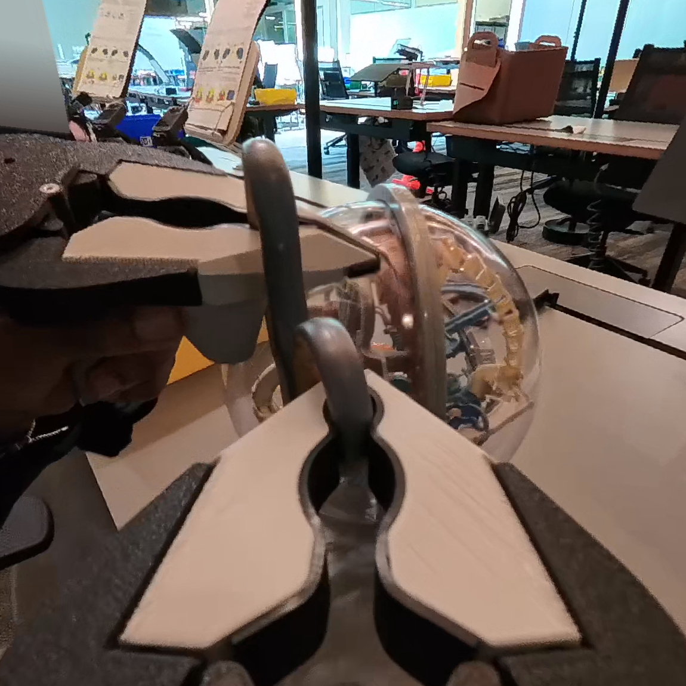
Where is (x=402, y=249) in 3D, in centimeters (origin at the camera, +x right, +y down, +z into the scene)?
(2.5, -3.5, 19.9)

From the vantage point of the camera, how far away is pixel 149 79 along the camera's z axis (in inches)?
203.96

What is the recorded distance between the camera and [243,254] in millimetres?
165

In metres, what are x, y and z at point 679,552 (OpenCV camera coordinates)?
(0.231, 0.144, 0.299)

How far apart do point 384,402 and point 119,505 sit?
31.8cm

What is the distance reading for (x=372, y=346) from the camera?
19.2 cm

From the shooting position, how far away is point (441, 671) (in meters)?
0.064

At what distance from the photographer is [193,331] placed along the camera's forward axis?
0.193 m

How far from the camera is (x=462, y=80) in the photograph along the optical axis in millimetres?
2397

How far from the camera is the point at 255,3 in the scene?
52.10 inches

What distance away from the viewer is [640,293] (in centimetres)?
69.6

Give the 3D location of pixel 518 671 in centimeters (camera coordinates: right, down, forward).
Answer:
(2.2, 4.2, 5.4)

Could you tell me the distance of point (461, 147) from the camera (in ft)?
8.109
